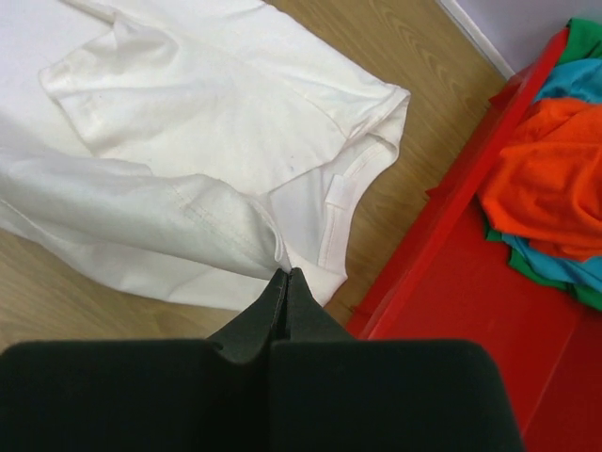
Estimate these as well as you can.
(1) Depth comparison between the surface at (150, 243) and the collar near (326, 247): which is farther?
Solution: the collar near (326, 247)
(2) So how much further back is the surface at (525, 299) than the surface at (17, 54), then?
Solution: 15 centimetres
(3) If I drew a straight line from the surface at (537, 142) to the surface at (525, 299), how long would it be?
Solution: 19 centimetres
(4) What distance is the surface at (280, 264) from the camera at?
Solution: 15 centimetres
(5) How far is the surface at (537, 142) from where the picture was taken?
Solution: 34 centimetres
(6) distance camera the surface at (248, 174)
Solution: 33 centimetres
